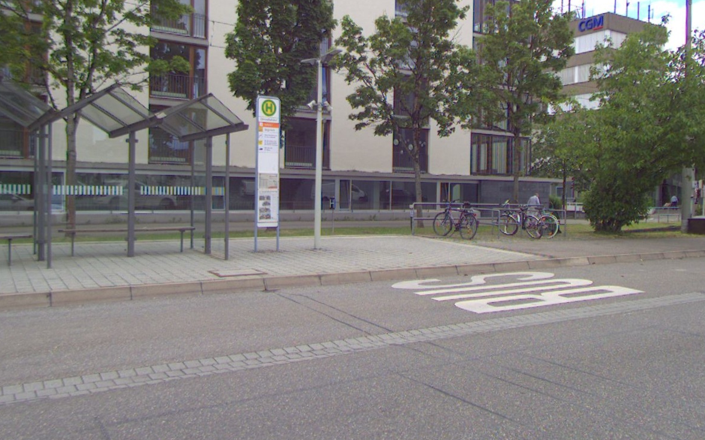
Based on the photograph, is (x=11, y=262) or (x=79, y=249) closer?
(x=11, y=262)

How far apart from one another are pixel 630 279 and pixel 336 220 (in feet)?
49.4

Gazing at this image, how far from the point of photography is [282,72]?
20.0 m

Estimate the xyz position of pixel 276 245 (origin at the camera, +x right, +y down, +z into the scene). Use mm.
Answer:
(-1614, 513, 12471)

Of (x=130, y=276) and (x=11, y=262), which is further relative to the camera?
(x=11, y=262)

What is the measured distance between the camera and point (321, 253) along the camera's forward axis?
37.9 ft

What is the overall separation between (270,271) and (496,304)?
3.40 meters

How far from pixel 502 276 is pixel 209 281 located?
5.21 m

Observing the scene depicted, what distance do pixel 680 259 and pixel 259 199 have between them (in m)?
9.80

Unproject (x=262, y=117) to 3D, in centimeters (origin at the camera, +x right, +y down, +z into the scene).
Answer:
(-187, -204, 1205)

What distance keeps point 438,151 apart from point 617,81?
52.8ft

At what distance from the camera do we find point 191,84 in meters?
27.5

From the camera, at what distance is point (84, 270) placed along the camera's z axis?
8.71 meters

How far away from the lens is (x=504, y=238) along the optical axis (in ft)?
52.4

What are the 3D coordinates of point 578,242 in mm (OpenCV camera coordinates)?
(5767, 537, 15458)

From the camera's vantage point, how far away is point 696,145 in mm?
18155

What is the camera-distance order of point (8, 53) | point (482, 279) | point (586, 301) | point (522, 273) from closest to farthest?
point (586, 301)
point (482, 279)
point (522, 273)
point (8, 53)

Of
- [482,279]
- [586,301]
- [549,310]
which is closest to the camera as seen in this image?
[549,310]

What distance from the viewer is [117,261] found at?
32.3ft

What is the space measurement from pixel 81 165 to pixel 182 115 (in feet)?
42.9

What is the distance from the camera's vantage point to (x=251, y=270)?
9330 millimetres

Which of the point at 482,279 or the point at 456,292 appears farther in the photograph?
the point at 482,279

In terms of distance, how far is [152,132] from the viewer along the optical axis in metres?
27.3
